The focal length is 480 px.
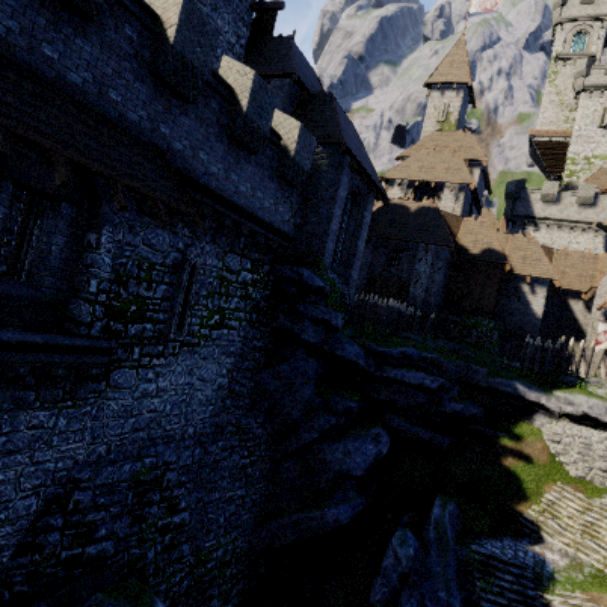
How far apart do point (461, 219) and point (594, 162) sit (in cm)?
2675

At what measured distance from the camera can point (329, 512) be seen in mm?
18501

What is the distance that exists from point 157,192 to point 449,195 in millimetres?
29798

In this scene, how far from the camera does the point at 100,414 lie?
11.4 meters

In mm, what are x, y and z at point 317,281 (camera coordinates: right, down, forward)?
(512, -820, 18145)

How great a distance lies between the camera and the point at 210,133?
1253cm

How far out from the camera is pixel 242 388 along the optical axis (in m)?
16.8

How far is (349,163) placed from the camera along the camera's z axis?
2119 cm

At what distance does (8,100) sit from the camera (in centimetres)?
734

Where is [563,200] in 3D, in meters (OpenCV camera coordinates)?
(24.60, -9.80, 46.45)

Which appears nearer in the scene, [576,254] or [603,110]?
[576,254]

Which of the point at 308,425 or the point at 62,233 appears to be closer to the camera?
the point at 62,233

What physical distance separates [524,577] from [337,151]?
1769cm

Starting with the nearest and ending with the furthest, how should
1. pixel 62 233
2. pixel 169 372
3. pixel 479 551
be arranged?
pixel 62 233 < pixel 169 372 < pixel 479 551

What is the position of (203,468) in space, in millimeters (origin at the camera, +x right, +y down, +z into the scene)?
(-3201, 5238, 15225)

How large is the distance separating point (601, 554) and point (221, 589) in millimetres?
14506

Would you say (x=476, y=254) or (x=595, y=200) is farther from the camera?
(x=595, y=200)

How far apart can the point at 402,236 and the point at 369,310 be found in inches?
288

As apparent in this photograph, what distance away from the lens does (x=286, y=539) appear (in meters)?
18.4

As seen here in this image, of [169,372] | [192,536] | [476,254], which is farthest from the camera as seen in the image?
[476,254]

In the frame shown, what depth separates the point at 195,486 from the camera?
14815 mm

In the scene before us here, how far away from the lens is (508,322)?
33.5 metres

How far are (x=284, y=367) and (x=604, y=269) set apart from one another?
27762 millimetres
